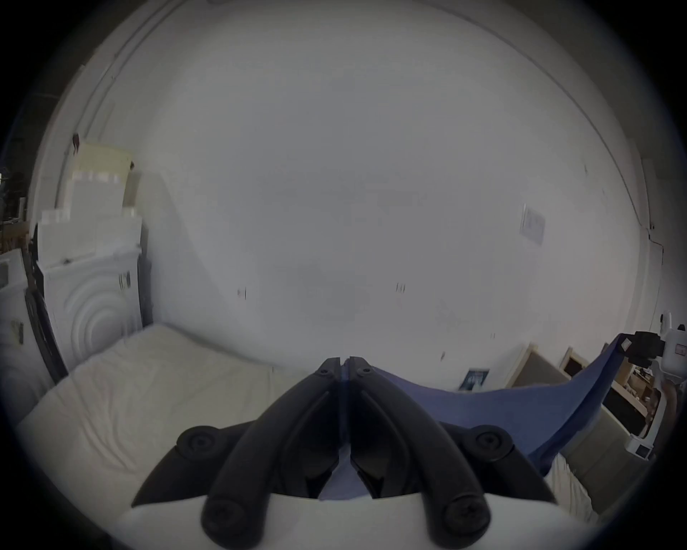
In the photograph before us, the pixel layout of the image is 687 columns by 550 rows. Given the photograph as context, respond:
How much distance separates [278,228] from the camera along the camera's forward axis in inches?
31.23

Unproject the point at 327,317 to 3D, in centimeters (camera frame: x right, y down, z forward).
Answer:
(-6.8, 17.5, 84.8)

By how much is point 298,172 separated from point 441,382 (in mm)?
1228

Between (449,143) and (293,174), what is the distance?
2.323 feet

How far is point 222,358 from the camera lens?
70.3cm

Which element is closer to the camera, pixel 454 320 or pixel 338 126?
pixel 338 126

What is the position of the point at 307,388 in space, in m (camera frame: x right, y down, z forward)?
(-0.015, 0.049, 0.079)

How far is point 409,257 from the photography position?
2.625 ft

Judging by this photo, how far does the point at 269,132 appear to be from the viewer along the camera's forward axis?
719mm

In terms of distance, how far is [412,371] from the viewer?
35.07 inches

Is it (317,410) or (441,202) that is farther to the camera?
(441,202)

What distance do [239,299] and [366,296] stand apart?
0.568 metres

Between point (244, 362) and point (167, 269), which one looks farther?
point (167, 269)

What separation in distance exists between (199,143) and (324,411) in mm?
1220

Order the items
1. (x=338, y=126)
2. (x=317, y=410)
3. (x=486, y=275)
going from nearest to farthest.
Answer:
(x=317, y=410), (x=338, y=126), (x=486, y=275)

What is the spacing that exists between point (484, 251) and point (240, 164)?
116.6cm

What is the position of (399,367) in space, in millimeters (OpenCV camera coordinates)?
(266, 438, 887)

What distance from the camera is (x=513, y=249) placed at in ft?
2.559

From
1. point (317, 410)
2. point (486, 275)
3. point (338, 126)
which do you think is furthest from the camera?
point (486, 275)

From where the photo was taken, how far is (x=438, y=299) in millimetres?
827

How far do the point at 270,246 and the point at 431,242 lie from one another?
2.194 feet

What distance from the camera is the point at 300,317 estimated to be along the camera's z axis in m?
0.852

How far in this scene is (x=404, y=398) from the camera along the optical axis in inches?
2.76
